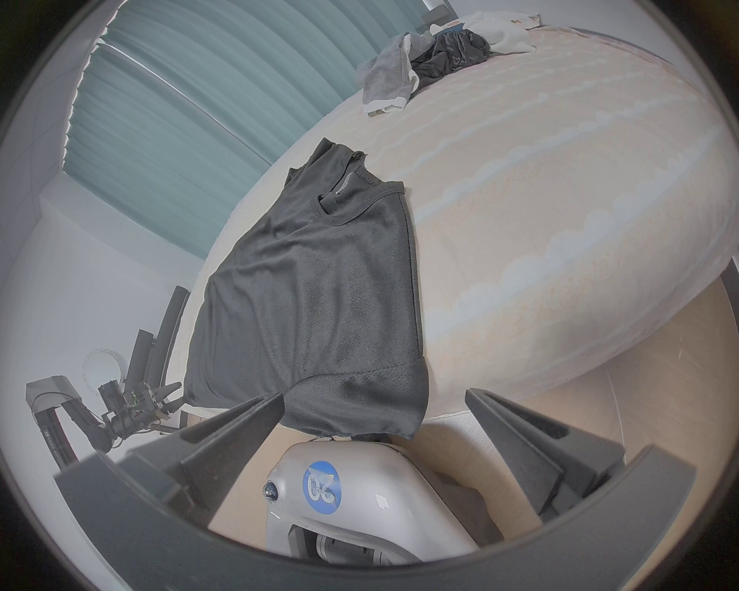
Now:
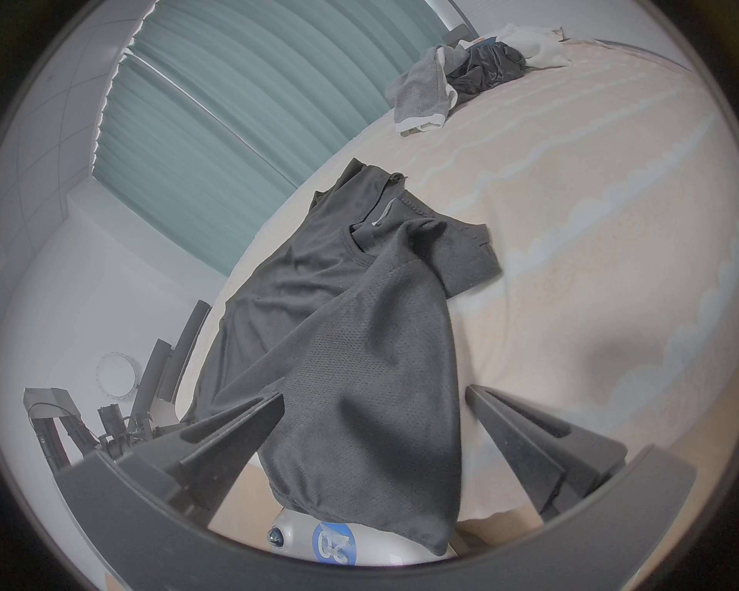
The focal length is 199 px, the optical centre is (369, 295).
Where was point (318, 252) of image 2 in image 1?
[292, 218]
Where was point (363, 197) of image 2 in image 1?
[331, 172]
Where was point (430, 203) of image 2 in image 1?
[380, 175]
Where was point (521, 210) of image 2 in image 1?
[437, 175]
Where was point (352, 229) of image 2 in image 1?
[320, 197]
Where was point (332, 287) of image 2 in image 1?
[306, 243]
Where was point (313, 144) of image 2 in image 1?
[287, 120]
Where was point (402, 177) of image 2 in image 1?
[363, 154]
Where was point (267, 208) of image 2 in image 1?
[241, 187]
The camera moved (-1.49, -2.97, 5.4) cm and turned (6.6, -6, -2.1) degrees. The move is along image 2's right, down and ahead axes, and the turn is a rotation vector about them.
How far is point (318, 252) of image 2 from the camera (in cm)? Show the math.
Same point in image 1: (292, 218)
Lens distortion: small
Without the rotation = (292, 218) rotated by (-6.6, 6, 2.1) degrees = (320, 243)
Parallax in y = 243 - 252 = -9 px, too small to triangulate
Depth ≈ 22.3 cm
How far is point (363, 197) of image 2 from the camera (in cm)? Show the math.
Same point in image 1: (331, 172)
Lens distortion: too large to triangulate
Depth ≈ 25.1 cm
